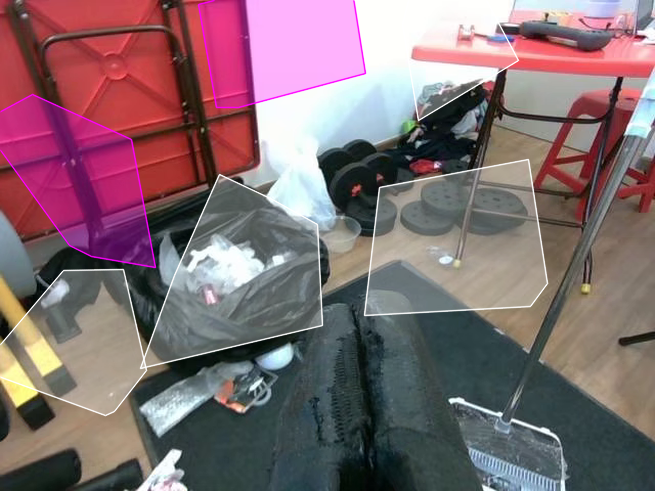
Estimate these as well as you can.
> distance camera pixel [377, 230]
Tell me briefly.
Close to 1.54 m.
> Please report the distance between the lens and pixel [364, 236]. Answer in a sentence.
The depth is 1.55 m.
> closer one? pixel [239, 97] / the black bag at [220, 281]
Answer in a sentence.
That's the black bag at [220, 281].
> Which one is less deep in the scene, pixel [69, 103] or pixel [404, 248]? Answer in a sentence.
The closer one is pixel [69, 103].
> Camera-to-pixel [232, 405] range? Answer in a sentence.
Pixel [232, 405] sits about 0.97 m away.
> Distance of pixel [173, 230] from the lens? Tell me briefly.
Somewhere near 1.07 m.
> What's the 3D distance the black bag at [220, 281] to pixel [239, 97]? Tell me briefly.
0.67 m
